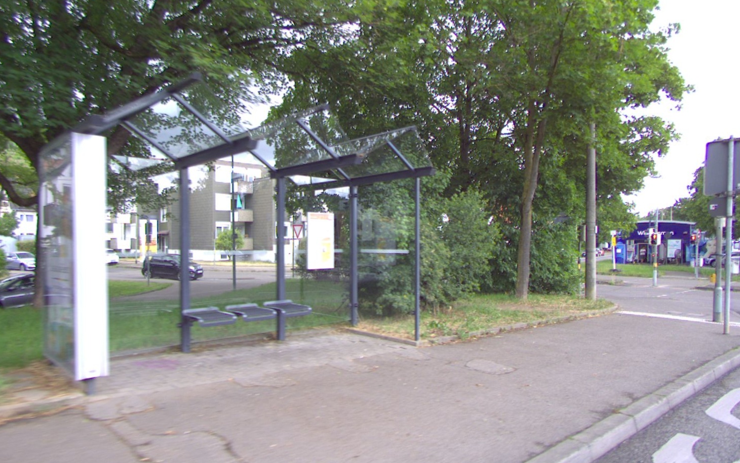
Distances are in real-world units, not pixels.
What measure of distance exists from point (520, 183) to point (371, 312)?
7926 millimetres

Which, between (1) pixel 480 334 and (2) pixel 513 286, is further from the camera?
(2) pixel 513 286

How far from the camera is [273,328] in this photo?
7299 mm

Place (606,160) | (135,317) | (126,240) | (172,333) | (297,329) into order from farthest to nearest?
(126,240), (606,160), (135,317), (297,329), (172,333)

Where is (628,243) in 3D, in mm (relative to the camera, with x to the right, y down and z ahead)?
(26049, 1270, 53787)

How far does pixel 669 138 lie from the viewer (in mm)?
19271

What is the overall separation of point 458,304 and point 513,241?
17.9ft

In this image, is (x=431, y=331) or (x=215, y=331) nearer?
(x=215, y=331)

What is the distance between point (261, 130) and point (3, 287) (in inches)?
659

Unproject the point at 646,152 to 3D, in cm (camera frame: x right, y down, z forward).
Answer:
(967, -266, 1887)

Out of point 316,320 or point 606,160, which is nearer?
point 316,320

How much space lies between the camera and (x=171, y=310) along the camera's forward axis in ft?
33.4

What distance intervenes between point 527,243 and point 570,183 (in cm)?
379

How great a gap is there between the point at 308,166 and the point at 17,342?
14.3 feet

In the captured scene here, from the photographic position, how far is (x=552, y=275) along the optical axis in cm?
1682

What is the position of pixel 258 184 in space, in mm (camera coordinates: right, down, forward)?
(-11193, -4552, 49385)

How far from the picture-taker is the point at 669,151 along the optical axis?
1931 centimetres

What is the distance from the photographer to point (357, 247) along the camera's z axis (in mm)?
8210

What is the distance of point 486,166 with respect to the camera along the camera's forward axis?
56.2 feet

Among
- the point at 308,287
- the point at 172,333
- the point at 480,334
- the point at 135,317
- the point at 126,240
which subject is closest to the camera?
the point at 172,333

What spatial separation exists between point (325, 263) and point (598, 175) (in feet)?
47.8

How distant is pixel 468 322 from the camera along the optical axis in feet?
28.3

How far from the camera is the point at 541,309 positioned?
37.0 feet
